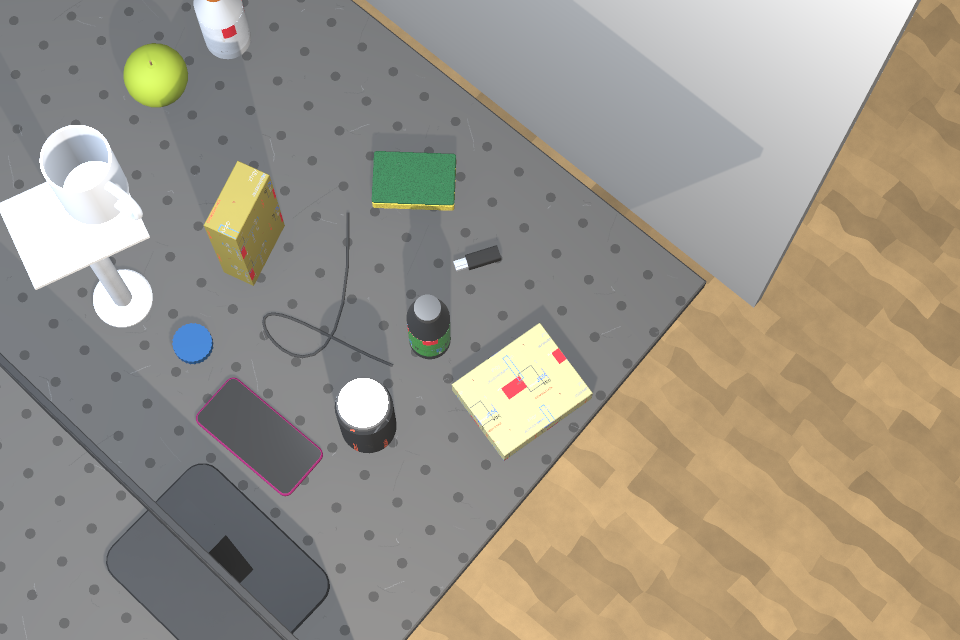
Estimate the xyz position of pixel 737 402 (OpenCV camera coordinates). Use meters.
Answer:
(0.417, 0.133, 3.294)

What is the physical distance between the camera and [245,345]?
2395 millimetres

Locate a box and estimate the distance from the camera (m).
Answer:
(522, 391), 2.349 m

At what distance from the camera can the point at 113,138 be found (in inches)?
96.78

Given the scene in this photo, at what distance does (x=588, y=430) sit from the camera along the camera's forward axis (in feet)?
10.765

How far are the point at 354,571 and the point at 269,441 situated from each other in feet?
0.591

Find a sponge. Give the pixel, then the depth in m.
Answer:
(414,180), 2.418 m

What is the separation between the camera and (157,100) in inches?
95.31

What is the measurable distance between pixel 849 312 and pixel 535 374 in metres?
1.119

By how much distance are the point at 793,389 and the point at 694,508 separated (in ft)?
0.838

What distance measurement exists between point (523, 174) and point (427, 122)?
0.133m

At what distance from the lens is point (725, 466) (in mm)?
3268

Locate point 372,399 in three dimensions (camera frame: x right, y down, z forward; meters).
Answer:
(-0.118, 0.088, 2.243)

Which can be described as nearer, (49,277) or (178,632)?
(49,277)

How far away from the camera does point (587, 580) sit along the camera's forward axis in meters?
3.221

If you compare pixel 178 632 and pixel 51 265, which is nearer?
pixel 51 265

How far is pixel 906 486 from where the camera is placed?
3.261 m

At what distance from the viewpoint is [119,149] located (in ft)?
8.054

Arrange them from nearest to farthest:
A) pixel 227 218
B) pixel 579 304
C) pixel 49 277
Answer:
pixel 49 277 < pixel 227 218 < pixel 579 304
